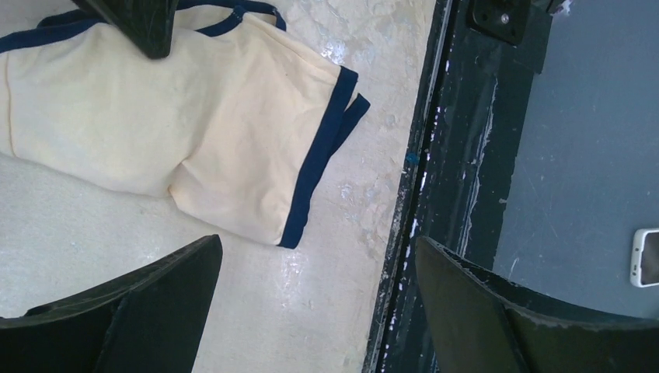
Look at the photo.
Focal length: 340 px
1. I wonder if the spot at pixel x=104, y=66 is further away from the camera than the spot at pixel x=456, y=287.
Yes
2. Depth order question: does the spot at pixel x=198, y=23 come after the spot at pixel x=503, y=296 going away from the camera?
Yes
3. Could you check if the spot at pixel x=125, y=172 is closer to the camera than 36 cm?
Yes
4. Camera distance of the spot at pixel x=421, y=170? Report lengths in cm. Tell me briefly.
The camera is 32.1 cm from the spot at pixel x=421, y=170.
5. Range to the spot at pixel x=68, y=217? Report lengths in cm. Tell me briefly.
The camera is 21.6 cm from the spot at pixel x=68, y=217.
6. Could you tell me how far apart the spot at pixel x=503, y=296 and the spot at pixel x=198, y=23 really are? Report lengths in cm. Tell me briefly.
About 25.3 cm apart.
